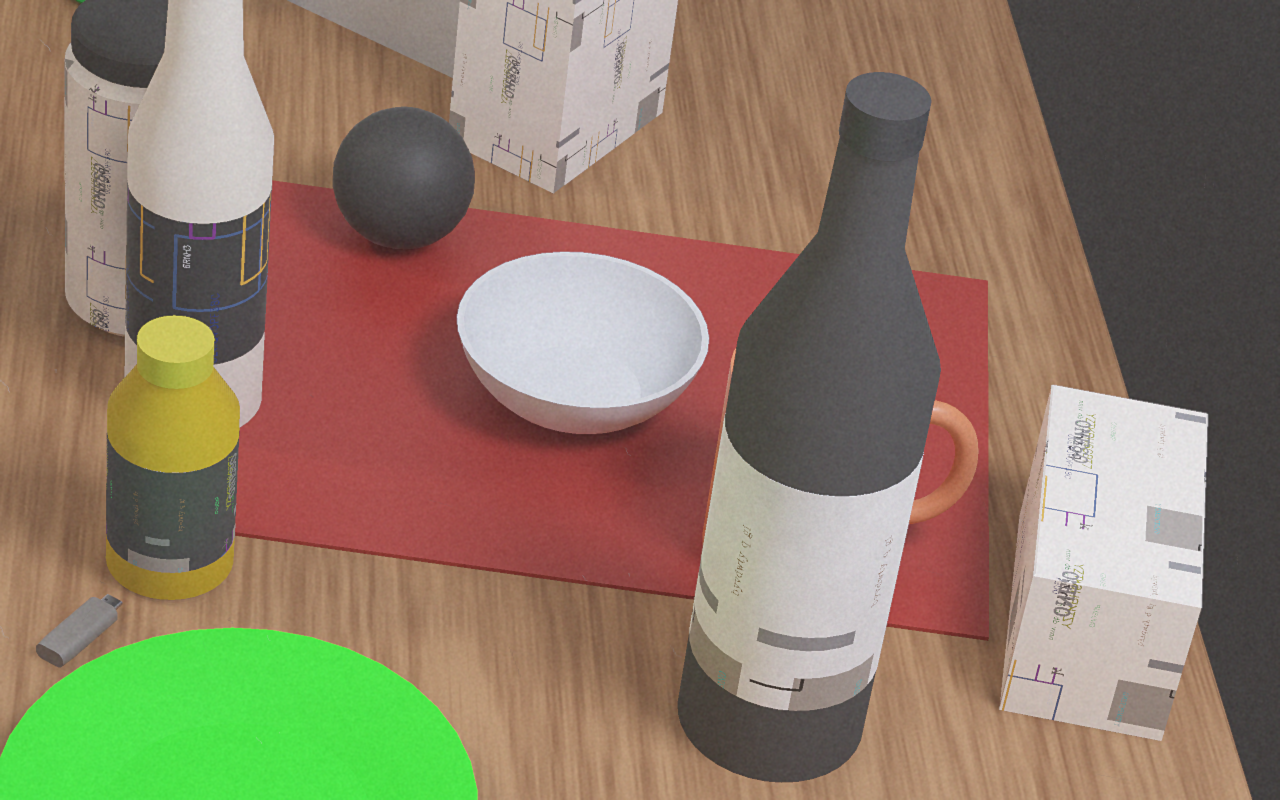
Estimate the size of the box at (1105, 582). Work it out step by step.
Actual size: about 14.5 cm
Edges: (1079, 724), (1140, 401)
Apparent size = sqrt((1140 - 1079)^2 + (724 - 401)^2) = 329 px
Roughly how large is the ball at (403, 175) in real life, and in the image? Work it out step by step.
Actual size: about 6.5 cm
Edges: (403, 107), (403, 248)
Apparent size = 248 - 107 = 141 px
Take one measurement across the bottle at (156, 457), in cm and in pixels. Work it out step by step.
Actual size: about 5.1 cm
Edges: (107, 456), (237, 459)
Apparent size = sqrt((237 - 107)^2 + (459 - 456)^2) = 130 px
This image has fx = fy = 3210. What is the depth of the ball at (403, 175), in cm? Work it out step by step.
Distance from the camera = focal length * actual size / apparent size = 3210 * 6.5 / 141 = 148.0 cm
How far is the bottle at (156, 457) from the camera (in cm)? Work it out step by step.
Distance from the camera = focal length * actual size / apparent size = 3210 * 5.1 / 130 = 125.9 cm
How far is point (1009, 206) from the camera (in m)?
1.60
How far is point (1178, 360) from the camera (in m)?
2.20
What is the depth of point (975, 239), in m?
1.58
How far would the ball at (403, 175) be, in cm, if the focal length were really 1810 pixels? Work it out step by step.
Distance from the camera = focal length * actual size / apparent size = 1810 * 6.5 / 141 = 83.4 cm
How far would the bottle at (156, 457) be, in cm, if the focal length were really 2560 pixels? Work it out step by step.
Distance from the camera = focal length * actual size / apparent size = 2560 * 5.1 / 130 = 100.4 cm
